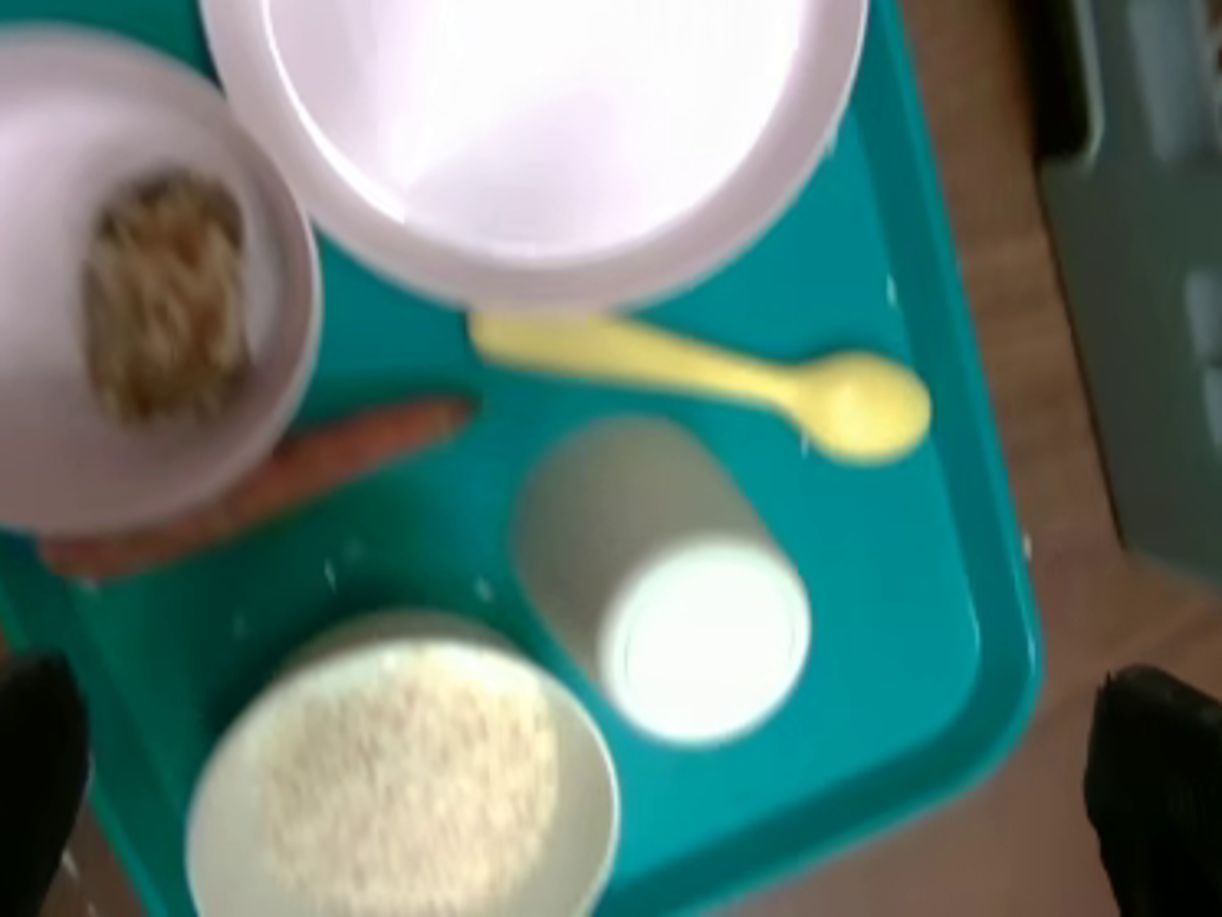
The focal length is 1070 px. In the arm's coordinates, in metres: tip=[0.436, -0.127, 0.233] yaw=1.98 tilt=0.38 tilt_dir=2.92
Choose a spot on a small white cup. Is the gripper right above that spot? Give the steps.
Small white cup: at (665, 589)
Spot straight below the gripper: (409, 324)
Error right in the image ~ 0.056 m
Error up in the image ~ -0.056 m
Image right, in the arm's axes = (cos(yaw), sin(yaw)) = (cos(1.98), sin(1.98)) = (-0.398, 0.917)
Image up, in the arm's axes = (-sin(yaw), cos(yaw)) = (-0.917, -0.398)
Move = error right * image right + error up * image up = 0.056 * (-0.398, 0.917) + (-0.056) * (-0.917, -0.398) = (0.029, 0.074) m
Target = tip + move = (0.436, -0.127) + (0.029, 0.074) = (0.465, -0.053) m
Distance to move = sqrt(0.029**2 + 0.074**2) = 0.079 m
Lined up (within 0.02 m)? 0.079 >= 0.02, so no
